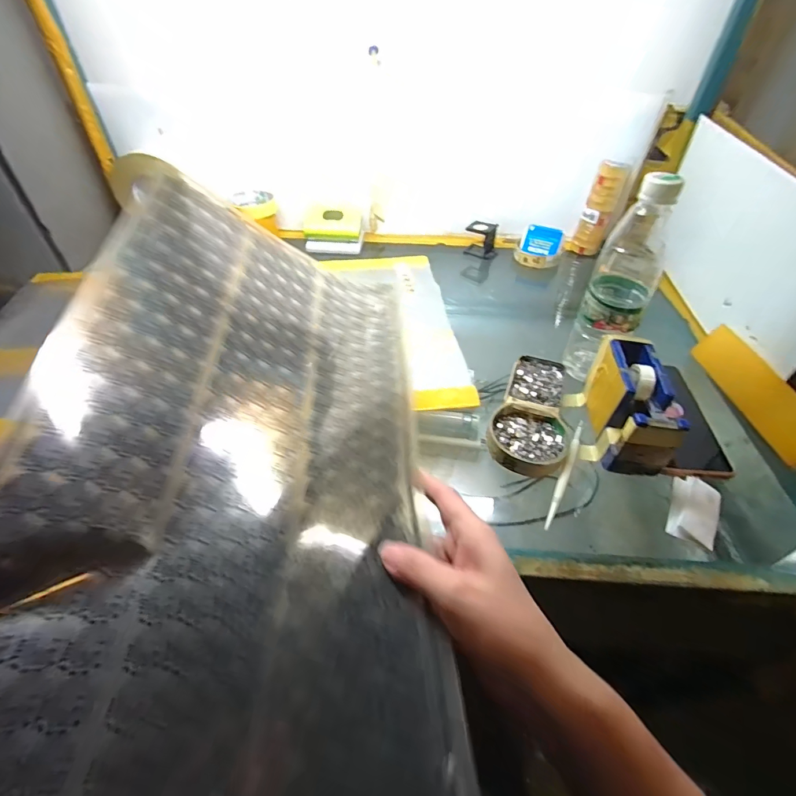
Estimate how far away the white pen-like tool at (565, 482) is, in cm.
40.5
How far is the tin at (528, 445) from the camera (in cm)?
42.5
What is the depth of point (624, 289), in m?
0.41
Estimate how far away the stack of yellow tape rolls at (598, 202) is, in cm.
70.2
